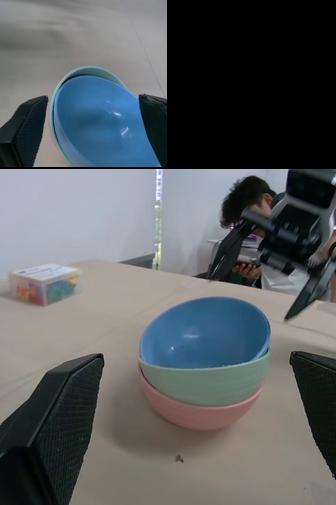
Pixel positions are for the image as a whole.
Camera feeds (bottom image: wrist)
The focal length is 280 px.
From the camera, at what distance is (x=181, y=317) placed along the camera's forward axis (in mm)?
343

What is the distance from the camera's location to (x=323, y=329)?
52.2cm

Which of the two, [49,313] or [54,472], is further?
[49,313]

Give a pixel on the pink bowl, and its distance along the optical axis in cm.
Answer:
(197, 414), 24.6 cm

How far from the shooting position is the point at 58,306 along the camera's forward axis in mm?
564

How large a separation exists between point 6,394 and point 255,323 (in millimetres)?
292

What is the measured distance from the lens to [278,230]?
0.266 metres

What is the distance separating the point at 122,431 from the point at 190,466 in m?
0.077

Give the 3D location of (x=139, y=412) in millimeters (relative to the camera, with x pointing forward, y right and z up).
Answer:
(302, -31, -82)

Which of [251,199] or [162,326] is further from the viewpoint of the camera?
[251,199]

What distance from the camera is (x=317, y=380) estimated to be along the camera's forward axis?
0.084 m

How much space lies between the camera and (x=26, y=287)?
0.577m

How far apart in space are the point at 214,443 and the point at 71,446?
22.3 cm

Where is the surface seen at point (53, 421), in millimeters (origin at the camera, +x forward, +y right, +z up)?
(63, -26, -19)

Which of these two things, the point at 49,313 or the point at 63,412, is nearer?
the point at 63,412

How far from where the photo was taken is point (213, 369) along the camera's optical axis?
220mm

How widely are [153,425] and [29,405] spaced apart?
0.770 ft

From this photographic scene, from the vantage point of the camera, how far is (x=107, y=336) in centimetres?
46.5

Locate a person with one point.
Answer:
(249, 203)

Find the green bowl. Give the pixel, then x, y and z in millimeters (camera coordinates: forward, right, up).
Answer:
(203,382), at (227, 29, -37)
